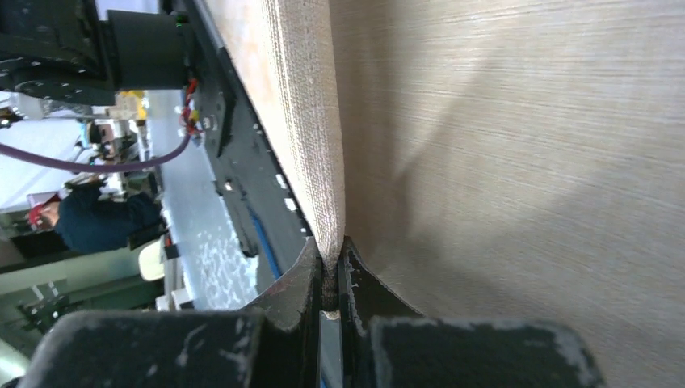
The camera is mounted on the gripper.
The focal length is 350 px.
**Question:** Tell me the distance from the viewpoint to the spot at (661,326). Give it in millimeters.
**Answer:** about 72 millimeters

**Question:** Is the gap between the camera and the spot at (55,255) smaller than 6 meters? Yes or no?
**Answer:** yes

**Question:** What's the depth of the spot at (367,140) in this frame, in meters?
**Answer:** about 0.142 meters

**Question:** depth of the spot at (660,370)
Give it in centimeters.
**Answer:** about 7.4 centimeters

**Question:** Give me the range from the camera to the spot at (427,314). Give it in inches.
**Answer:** about 5.2 inches

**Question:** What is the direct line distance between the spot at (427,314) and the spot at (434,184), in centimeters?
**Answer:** about 5.1 centimeters

